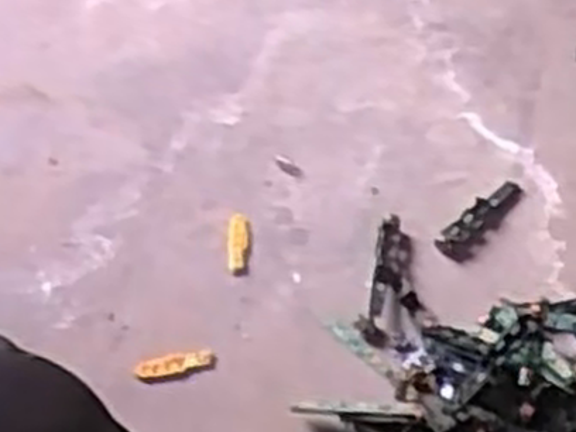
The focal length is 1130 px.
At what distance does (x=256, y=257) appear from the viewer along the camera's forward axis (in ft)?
3.251

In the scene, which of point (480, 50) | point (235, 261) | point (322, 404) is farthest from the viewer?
point (480, 50)

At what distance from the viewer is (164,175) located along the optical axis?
41.47 inches

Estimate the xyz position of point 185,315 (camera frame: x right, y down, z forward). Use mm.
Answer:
(-82, 82, 955)

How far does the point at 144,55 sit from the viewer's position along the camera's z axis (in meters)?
1.147

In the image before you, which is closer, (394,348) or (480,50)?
(394,348)

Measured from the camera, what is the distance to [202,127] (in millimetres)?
1085

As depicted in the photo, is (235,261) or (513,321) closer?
(513,321)

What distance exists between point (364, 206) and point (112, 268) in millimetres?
221

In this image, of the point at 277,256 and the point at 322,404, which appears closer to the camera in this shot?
the point at 322,404

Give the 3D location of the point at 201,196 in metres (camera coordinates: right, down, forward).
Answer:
(-0.076, -0.017, 1.045)

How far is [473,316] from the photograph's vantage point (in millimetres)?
905

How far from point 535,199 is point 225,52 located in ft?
1.143

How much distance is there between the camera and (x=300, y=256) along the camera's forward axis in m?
0.992

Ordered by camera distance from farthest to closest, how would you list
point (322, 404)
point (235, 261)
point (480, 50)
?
1. point (480, 50)
2. point (235, 261)
3. point (322, 404)

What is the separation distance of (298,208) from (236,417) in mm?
214

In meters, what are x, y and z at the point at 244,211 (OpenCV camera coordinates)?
(-0.037, -0.004, 1.030)

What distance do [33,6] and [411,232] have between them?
0.467 meters

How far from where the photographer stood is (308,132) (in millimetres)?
1064

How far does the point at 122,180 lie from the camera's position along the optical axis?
3.416 feet

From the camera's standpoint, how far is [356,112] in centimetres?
107.1

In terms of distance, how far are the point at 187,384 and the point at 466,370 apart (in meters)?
0.219

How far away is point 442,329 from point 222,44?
407 mm
